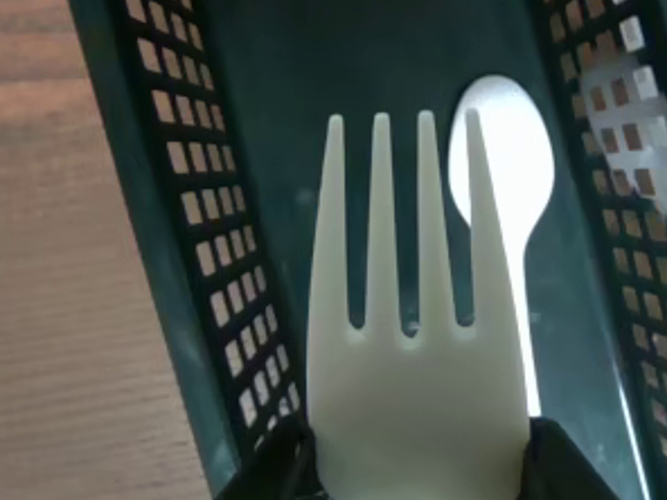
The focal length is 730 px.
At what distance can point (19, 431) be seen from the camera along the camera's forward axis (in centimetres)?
25.6

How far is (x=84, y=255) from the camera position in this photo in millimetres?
249

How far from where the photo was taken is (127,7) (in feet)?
0.545

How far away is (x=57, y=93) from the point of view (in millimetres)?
243

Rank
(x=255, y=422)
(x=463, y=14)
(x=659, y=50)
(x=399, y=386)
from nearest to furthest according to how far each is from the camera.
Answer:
(x=399, y=386)
(x=659, y=50)
(x=255, y=422)
(x=463, y=14)

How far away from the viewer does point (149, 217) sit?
0.158 m

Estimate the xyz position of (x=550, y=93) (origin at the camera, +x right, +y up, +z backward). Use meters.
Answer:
(0.070, 0.050, -0.227)

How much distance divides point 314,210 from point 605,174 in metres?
0.090

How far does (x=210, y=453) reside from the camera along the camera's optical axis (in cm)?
16.3

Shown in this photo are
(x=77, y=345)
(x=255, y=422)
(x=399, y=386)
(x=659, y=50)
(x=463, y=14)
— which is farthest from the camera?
(x=77, y=345)

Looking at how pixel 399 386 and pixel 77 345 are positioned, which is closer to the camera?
pixel 399 386

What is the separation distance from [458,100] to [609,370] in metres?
0.102

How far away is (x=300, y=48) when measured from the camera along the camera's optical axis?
23.2 cm

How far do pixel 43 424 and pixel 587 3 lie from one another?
21.4cm

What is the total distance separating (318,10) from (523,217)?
0.094 metres

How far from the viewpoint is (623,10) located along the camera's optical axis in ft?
0.544

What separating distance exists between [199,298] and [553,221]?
0.124 m

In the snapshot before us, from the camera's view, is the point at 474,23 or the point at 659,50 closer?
the point at 659,50

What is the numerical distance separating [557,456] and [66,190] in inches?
8.08

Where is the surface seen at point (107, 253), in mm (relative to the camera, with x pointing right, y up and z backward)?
(-73, -1, -248)

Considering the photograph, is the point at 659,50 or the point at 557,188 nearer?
the point at 659,50

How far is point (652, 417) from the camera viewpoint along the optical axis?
225 mm

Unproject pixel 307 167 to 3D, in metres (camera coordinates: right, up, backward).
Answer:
(-0.008, 0.026, -0.234)
